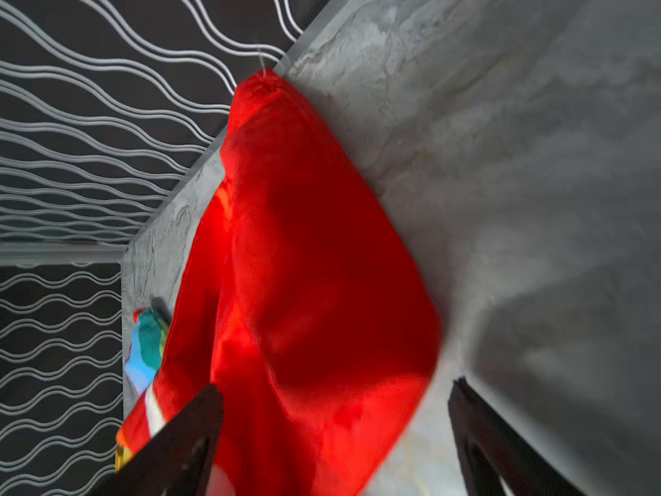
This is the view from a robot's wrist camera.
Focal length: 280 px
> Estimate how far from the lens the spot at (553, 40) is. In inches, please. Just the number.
3.4
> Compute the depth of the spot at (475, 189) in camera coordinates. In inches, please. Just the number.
4.1
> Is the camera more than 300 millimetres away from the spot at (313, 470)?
No
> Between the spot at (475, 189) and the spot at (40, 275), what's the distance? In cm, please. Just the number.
79.0
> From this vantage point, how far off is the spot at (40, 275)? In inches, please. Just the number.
22.3
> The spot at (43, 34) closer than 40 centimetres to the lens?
Yes
